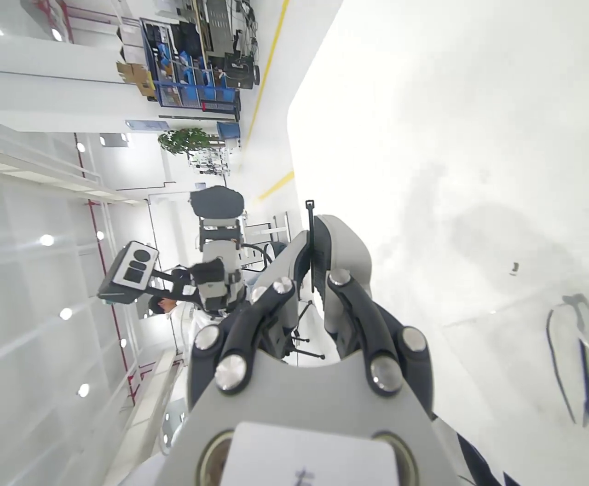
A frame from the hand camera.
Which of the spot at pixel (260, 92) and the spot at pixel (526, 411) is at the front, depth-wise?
the spot at pixel (526, 411)
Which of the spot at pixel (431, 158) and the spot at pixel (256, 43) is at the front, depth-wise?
the spot at pixel (431, 158)
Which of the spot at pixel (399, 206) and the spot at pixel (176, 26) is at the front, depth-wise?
the spot at pixel (399, 206)
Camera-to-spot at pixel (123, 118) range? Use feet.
roughly 13.0ft
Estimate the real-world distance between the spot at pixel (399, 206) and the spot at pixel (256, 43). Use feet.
roughly 12.8ft
